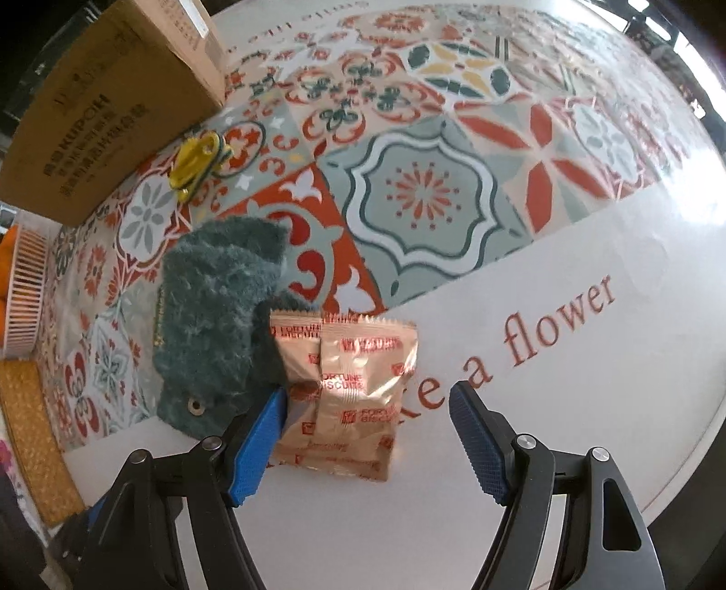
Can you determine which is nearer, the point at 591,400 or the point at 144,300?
the point at 591,400

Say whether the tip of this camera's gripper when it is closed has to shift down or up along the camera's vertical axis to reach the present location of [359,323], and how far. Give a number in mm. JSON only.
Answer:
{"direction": "up", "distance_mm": 32}

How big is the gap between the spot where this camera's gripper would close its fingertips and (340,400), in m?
0.03

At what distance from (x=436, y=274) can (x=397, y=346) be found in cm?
4.6

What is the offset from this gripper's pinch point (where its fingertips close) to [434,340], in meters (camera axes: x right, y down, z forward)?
(0.032, -0.023, 0.007)

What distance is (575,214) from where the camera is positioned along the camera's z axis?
0.432 feet

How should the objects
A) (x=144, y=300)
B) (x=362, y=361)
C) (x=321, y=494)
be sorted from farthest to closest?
1. (x=144, y=300)
2. (x=321, y=494)
3. (x=362, y=361)

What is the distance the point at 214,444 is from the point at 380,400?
6.5 cm

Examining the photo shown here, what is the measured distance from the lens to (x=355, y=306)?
0.463ft

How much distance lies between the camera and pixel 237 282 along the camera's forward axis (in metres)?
0.12

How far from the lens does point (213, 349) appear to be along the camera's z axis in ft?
0.38

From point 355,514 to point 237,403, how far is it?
9.4 centimetres

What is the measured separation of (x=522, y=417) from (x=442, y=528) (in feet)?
0.27

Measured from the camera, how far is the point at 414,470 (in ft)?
0.43

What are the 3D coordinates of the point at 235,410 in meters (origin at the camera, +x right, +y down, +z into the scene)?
(-0.066, 0.049, 0.124)

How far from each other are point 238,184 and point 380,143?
9.4 cm

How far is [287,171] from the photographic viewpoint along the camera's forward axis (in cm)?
15.1

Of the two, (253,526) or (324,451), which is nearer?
(324,451)

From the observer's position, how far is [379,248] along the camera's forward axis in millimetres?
142

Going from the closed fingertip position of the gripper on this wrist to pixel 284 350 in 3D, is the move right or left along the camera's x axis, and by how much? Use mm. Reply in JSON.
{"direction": "left", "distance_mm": 34}

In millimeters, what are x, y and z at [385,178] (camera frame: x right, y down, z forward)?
(10, -76, 145)

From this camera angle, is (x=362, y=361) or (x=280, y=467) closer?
(x=362, y=361)

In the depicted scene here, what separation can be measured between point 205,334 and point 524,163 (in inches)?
8.10

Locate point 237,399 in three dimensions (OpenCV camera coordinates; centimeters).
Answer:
(-6.3, 4.2, 12.1)

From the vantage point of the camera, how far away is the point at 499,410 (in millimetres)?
130

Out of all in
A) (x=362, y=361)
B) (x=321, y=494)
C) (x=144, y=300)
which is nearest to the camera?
(x=362, y=361)

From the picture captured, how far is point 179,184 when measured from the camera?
14.1 centimetres
